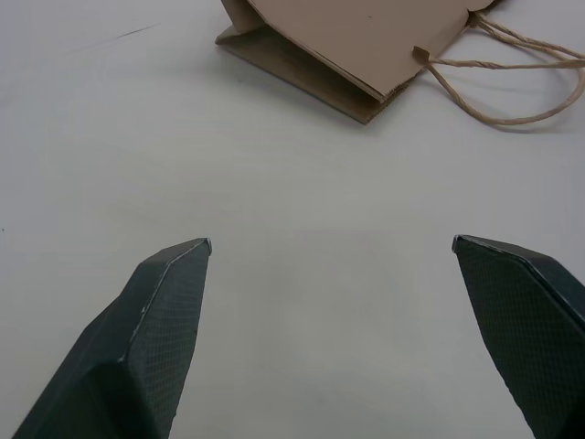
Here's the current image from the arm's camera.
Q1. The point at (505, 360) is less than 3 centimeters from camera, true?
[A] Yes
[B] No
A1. [B]

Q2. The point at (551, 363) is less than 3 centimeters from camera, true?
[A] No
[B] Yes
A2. [A]

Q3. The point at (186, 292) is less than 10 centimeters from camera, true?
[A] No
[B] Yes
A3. [B]

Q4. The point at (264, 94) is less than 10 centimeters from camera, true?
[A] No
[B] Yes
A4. [A]

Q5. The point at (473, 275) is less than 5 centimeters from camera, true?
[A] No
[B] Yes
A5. [A]

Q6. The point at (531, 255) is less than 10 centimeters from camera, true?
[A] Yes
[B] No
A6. [A]

